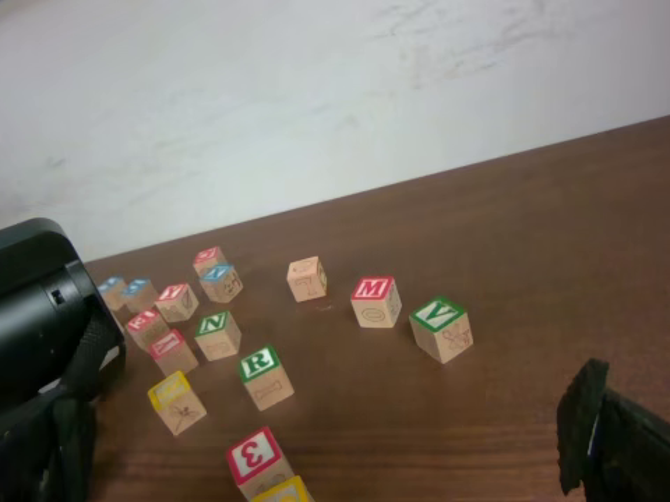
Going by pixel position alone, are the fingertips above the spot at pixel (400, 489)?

Yes.

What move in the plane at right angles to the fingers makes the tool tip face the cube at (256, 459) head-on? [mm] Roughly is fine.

Left by 29 millimetres, down by 156 millimetres.

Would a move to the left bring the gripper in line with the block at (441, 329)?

No.

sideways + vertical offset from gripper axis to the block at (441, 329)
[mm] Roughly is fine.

Right by 93 millimetres, down by 106 millimetres.

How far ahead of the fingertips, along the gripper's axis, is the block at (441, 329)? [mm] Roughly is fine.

187 millimetres.

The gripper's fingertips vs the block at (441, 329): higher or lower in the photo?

Lower.

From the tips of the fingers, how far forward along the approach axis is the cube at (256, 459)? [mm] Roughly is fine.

122 millimetres.

